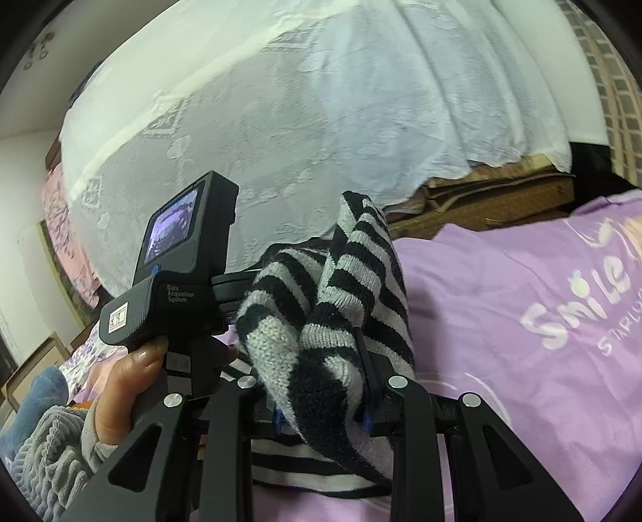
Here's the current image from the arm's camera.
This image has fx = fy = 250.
- Check whether the spot at pixel <531, 277> lies at a greater depth than the spot at pixel <256, 140>.
= no
- Give me the direct distance from the spot at pixel <179, 106> to the spot at pixel <277, 473>. I need it in cm. Leave out the unit.
= 84.5
- How far off is the spot at pixel <179, 106> from whoever took this picture (cm)? Leave out the unit.
= 51.4
- Does the spot at pixel <277, 473> lie farther from the camera than the spot at pixel <265, 110>?
= no
- Can you measure the spot at pixel <432, 324> to the spot at pixel <317, 88> (cm)? Leave out the unit.
= 56.8
- Which is farther away in this picture, the spot at pixel <317, 88> or the spot at pixel <432, 324>?
= spot at pixel <317, 88>
- Not the pixel distance, the real one: how far is the spot at pixel <531, 277> from the spot at pixel <256, 140> (cm)? Leave out the unit.
= 64.6
